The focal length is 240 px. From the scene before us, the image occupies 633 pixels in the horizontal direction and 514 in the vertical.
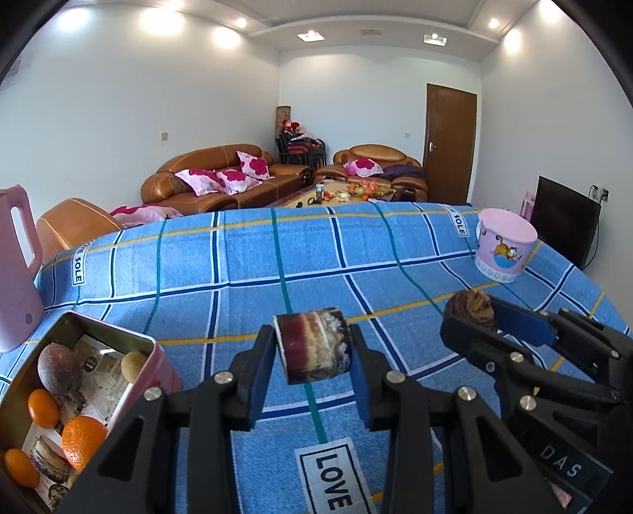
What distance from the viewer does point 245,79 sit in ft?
8.926

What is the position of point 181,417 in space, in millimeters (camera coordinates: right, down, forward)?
(-43, 49, 62)

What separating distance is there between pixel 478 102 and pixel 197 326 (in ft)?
15.250

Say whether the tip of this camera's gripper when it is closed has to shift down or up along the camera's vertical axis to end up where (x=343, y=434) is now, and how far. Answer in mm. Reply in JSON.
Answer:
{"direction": "down", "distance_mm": 74}

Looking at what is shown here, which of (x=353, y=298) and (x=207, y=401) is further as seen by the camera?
(x=353, y=298)

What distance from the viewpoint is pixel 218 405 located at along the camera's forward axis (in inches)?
2.48

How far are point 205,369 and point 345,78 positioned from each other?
452.0 cm

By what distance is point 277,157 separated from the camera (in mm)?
3789

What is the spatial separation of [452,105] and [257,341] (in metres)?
4.470

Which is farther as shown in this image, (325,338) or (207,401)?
(325,338)

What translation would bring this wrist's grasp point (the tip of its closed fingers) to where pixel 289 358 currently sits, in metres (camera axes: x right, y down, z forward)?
(-0.008, 0.000, -0.039)

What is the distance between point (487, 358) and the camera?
82mm

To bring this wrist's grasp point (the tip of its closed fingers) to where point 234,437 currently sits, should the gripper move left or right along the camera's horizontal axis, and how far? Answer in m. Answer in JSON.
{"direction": "left", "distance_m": 0.050}

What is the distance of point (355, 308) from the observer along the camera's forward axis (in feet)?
0.800

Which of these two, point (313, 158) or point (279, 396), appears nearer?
point (279, 396)

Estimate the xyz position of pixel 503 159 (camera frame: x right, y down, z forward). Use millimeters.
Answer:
(2748, -1571, 2311)

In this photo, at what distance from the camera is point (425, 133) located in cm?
316.7

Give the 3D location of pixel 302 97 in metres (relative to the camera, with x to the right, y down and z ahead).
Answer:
(-0.128, -3.084, 3.503)

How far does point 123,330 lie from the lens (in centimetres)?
14.2

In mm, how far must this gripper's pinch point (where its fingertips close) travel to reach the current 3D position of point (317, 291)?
139

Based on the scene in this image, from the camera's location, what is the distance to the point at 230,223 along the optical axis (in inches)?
11.72

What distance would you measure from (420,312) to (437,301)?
0.116 feet

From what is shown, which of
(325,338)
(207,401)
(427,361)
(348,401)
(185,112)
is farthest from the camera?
(185,112)

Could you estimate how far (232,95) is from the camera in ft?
8.600

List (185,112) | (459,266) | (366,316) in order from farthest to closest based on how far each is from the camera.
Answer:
(185,112) → (459,266) → (366,316)

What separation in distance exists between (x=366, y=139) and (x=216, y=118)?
7.888 ft

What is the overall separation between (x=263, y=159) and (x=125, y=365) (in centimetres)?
345.4
